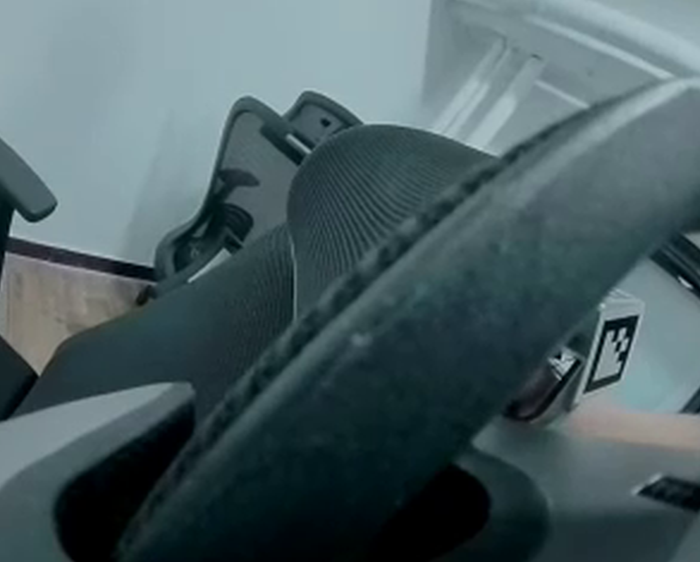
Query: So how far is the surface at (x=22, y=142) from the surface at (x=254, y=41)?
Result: ~88.1 centimetres.
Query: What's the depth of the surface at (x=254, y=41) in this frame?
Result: ~107.0 centimetres.
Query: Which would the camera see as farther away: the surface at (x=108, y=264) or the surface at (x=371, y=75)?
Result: The surface at (x=371, y=75).
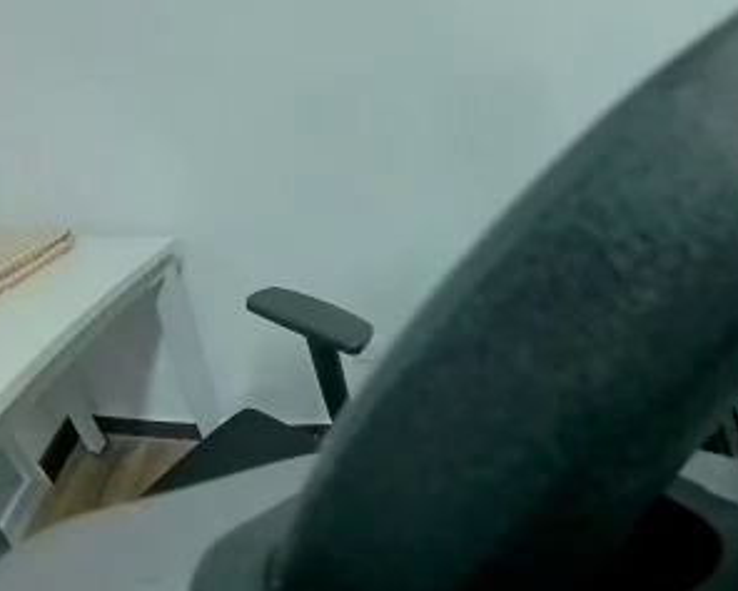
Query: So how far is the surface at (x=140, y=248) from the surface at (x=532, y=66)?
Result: ~102.6 centimetres.
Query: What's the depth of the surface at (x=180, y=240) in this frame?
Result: ~98.9 centimetres.
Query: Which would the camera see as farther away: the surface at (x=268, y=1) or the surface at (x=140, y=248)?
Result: The surface at (x=140, y=248).
